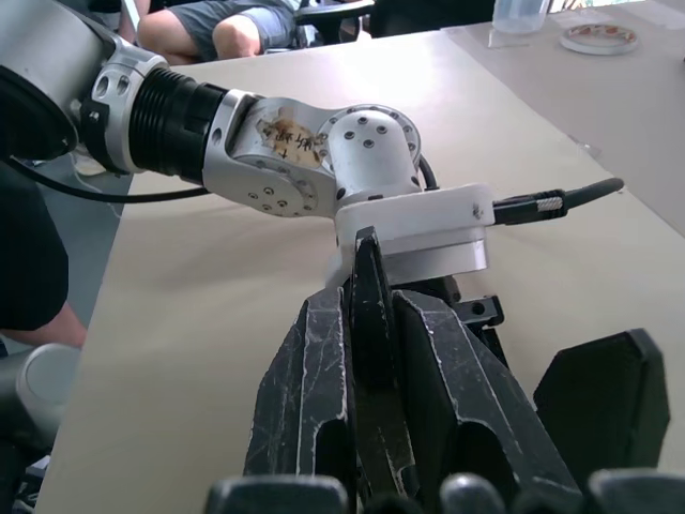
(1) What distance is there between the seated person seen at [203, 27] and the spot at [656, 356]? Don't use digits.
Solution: Fifty-three inches.
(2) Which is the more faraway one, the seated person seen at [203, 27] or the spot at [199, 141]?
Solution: The seated person seen at [203, 27].
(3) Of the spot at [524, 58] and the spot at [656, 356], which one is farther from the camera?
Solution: The spot at [524, 58].
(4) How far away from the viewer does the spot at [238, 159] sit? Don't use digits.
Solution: Nine inches.
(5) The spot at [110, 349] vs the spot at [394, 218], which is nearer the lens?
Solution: The spot at [394, 218].
